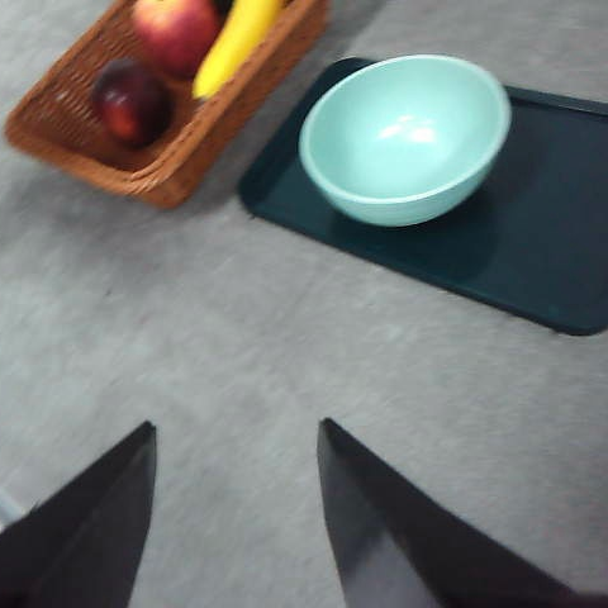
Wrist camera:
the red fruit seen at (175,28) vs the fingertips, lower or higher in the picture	higher
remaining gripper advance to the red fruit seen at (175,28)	425 millimeters
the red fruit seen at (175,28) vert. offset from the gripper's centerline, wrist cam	up 112 millimeters
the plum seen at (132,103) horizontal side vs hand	left
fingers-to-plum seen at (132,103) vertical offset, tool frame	up 55 millimeters
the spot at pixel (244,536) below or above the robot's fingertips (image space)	below
